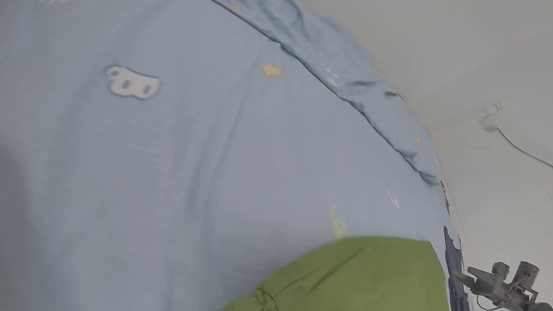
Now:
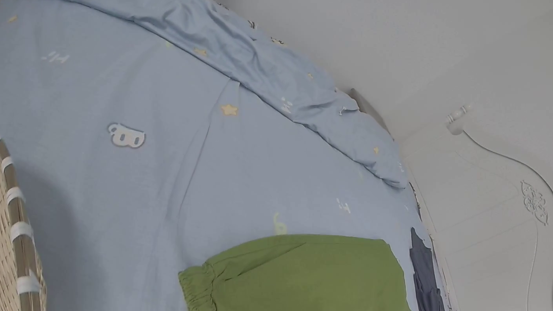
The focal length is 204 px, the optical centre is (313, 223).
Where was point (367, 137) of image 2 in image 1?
[409, 124]
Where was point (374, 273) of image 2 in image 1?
[425, 281]
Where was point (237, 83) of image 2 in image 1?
[278, 44]
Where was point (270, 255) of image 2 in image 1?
[334, 266]
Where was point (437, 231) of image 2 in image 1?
[465, 233]
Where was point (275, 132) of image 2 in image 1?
[323, 105]
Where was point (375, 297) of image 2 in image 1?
[427, 309]
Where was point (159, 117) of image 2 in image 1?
[182, 64]
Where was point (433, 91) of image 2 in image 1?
[466, 85]
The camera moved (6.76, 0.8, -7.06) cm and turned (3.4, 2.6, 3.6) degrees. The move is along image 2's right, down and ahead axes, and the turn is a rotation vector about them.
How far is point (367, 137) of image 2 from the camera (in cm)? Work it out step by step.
Same point in image 1: (409, 124)
Lens distortion: too large to triangulate
Depth by eye ≈ 66.8 cm
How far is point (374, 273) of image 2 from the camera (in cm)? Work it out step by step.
Same point in image 1: (425, 281)
Lens distortion: too large to triangulate
Depth by eye ≈ 40.7 cm
